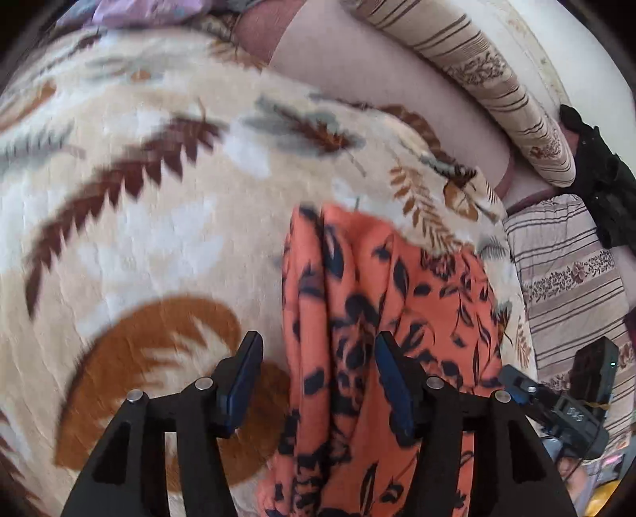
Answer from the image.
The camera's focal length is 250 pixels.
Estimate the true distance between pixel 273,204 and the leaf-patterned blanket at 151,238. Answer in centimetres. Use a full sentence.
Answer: The distance from pixel 273,204 to the leaf-patterned blanket at 151,238 is 9.3 centimeters.
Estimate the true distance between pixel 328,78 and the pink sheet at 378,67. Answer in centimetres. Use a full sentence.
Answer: The distance from pixel 328,78 to the pink sheet at 378,67 is 9.3 centimeters.
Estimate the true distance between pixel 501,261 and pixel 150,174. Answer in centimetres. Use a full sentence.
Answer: The distance from pixel 501,261 to pixel 150,174 is 59.5 centimeters.
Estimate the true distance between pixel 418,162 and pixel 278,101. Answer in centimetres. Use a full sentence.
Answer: The distance from pixel 418,162 to pixel 278,101 is 25.6 centimeters.
